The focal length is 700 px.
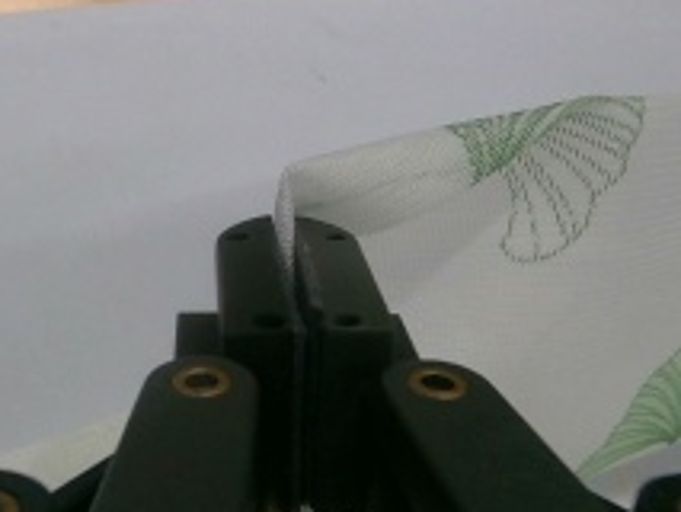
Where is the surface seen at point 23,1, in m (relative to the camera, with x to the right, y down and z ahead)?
(-0.120, -0.097, 0.253)

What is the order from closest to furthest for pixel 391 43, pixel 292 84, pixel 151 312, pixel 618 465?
pixel 151 312
pixel 618 465
pixel 292 84
pixel 391 43

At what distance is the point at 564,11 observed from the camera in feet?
1.141

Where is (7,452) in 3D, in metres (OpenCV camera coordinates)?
(-0.073, 0.043, 0.141)

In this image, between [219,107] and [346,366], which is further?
[219,107]

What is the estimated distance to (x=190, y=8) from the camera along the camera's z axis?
0.851 ft

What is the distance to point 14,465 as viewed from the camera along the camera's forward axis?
14.0 cm

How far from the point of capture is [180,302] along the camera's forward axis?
0.592 feet

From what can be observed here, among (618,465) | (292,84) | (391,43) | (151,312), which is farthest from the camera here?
(391,43)

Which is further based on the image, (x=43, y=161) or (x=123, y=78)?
(x=123, y=78)

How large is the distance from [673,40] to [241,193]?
10.11 inches

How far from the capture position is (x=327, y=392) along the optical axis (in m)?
0.085

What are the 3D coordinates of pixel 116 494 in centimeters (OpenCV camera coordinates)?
(-2.0, 2.1, 5.8)

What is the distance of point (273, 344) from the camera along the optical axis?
8.6 centimetres

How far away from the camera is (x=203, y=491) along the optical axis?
0.059 metres

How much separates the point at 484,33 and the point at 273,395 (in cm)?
25.9

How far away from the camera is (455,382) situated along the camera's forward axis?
8.1cm

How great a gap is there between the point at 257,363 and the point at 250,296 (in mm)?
11

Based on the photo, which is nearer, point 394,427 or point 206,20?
point 394,427

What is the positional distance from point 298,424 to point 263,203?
0.427 feet

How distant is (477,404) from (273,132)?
0.170 metres

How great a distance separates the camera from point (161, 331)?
0.569ft
